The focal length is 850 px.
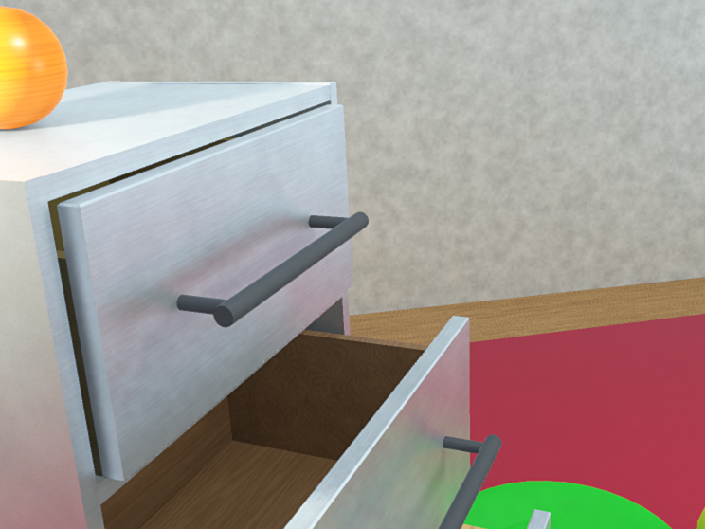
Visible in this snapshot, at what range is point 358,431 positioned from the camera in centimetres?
63.8

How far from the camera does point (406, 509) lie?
49.1 cm

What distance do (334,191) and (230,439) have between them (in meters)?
0.243

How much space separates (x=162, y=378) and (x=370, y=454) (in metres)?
0.111

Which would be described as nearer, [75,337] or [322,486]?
[75,337]

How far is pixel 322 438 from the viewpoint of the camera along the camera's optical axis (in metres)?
0.654

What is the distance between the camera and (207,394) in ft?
1.453

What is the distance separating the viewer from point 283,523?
58.3 centimetres

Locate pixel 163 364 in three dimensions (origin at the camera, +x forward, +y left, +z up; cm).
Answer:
(40.5, 9.0, -4.8)

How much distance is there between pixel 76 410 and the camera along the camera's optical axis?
0.368 m

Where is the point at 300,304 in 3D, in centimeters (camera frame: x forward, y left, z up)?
(53.6, 3.3, -2.5)

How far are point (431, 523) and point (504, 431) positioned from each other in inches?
18.24

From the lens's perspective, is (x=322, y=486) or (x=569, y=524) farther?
(x=569, y=524)

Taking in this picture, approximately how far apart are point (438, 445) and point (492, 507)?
0.327m

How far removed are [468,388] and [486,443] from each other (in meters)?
0.064

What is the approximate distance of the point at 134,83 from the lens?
2.089 feet

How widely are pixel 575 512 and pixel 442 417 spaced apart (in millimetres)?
353

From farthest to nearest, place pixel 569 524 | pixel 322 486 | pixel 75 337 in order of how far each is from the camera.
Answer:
pixel 569 524, pixel 322 486, pixel 75 337

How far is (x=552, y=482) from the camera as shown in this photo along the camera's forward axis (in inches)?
33.86

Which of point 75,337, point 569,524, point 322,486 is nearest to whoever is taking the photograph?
point 75,337

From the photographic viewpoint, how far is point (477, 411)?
1.032 metres

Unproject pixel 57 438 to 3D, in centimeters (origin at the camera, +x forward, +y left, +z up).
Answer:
(37.0, 12.9, -7.6)
